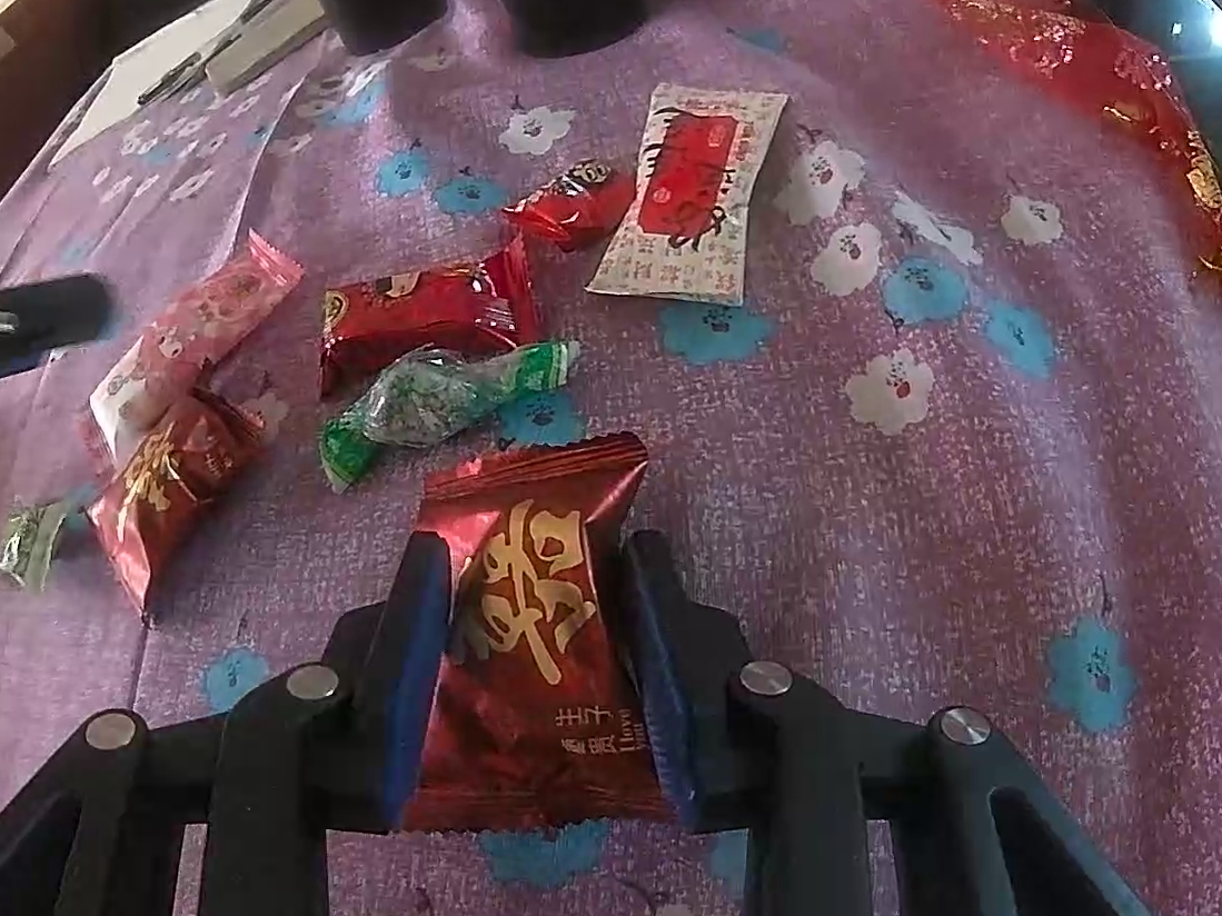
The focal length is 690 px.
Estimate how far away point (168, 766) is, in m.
0.064
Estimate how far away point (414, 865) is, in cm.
10.6
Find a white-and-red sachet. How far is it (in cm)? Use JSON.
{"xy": [693, 190], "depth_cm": 16.5}
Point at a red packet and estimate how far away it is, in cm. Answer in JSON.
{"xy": [426, 318], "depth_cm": 17.0}
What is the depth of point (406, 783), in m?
0.072
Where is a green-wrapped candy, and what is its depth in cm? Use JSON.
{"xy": [443, 401], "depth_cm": 15.4}
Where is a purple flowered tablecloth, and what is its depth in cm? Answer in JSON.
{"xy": [954, 501], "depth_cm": 11.0}
